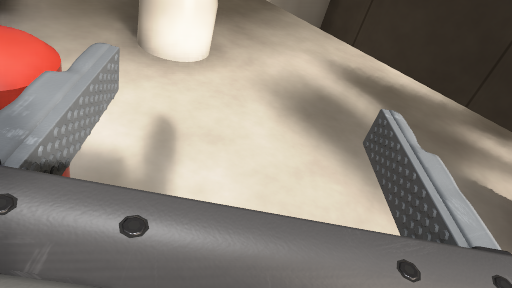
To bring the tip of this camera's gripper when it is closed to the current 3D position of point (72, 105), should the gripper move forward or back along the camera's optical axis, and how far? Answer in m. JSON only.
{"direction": "back", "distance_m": 0.049}

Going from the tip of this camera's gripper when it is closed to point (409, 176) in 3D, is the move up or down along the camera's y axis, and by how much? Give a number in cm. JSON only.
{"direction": "down", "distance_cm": 3.1}

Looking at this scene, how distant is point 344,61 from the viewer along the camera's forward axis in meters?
0.62

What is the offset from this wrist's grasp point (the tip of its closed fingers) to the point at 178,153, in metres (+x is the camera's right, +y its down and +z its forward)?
(-0.069, 0.028, 0.167)

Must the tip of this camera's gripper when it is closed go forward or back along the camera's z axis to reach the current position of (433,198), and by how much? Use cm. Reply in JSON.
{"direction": "back", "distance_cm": 4.2}

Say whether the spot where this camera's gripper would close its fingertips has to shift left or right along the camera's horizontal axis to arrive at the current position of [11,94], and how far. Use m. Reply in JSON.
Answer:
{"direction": "left", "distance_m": 0.086}

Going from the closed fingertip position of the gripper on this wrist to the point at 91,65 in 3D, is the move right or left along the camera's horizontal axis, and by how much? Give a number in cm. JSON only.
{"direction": "left", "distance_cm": 5.5}

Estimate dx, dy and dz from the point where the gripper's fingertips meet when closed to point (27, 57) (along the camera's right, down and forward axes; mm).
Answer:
(-85, -14, -18)

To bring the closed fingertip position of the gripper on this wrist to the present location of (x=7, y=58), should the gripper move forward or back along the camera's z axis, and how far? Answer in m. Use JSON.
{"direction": "back", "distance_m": 0.022}

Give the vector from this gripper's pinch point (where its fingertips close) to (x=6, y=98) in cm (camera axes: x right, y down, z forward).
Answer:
(-8.7, 0.3, -2.7)

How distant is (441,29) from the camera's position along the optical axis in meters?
1.49

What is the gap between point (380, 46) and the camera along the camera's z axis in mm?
1688

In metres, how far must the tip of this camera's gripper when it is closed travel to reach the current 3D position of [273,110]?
0.27

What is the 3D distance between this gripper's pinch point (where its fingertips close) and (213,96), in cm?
26.9

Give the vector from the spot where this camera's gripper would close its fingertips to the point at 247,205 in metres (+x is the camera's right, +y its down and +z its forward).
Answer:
(-0.005, 0.070, 0.138)

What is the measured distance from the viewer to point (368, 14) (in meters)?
1.69

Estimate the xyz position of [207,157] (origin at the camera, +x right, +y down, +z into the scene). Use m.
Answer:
(-0.045, 0.012, 0.324)

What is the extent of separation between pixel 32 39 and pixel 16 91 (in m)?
0.03

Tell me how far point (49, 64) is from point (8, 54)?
0.01m
